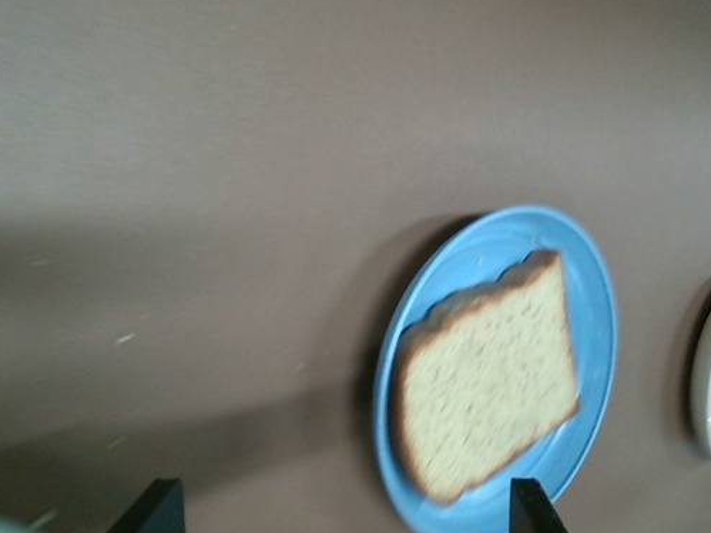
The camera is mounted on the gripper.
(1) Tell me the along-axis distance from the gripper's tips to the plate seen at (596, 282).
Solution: about 8 inches
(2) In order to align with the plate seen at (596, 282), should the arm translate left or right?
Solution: right
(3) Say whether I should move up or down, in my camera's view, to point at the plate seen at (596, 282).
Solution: up
